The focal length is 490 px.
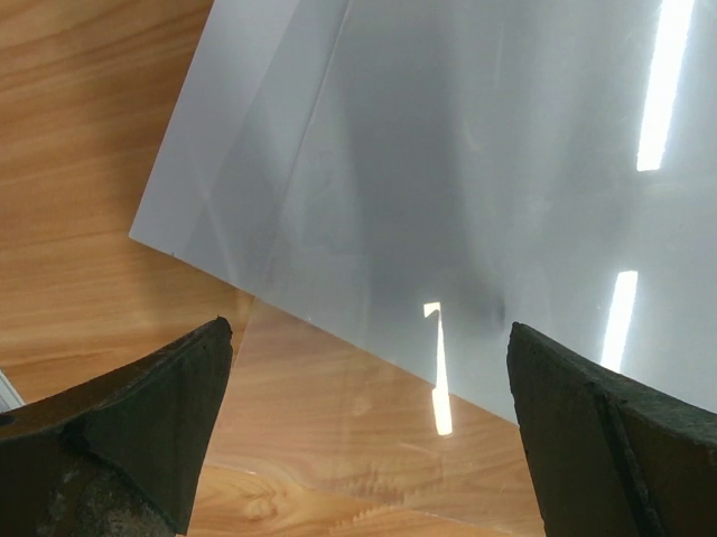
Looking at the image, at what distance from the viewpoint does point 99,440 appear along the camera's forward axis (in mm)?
77

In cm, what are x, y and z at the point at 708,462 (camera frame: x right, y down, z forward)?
(4.4, 2.5, 5.9)

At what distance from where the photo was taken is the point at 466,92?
12.9 centimetres

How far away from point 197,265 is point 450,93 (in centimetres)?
9.2

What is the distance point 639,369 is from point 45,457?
0.179m

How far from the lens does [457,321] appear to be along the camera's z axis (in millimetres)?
160

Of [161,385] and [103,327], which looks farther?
[103,327]

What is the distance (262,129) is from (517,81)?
69 millimetres

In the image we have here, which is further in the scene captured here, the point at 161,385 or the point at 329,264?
the point at 329,264

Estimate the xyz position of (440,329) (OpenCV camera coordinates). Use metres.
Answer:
(0.028, 0.021, 0.162)

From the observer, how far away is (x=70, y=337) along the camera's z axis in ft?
0.553

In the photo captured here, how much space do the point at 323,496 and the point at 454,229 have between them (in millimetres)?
132

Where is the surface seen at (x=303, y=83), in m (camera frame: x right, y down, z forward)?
(-0.014, -0.049, 0.128)

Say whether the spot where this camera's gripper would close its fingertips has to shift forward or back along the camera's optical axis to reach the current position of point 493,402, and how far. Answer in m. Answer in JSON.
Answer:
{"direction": "forward", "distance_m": 0.030}

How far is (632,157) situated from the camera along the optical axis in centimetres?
13.5

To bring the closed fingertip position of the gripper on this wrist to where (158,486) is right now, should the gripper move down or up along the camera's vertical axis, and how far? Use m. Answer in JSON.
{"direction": "down", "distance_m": 0.025}

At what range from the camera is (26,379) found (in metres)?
0.177

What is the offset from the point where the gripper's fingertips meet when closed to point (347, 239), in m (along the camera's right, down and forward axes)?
(-0.006, -0.028, 0.000)

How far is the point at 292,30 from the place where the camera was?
0.122 meters

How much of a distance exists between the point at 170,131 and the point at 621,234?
0.445 ft

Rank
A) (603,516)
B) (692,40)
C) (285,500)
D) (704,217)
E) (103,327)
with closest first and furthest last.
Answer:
1. (603,516)
2. (692,40)
3. (704,217)
4. (103,327)
5. (285,500)

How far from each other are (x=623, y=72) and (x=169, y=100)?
12.1 cm

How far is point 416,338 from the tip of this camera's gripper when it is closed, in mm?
24

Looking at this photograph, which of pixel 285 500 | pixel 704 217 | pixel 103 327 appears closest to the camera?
pixel 704 217

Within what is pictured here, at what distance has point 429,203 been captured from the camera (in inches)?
5.65

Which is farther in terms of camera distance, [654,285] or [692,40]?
[654,285]

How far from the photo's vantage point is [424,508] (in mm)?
210
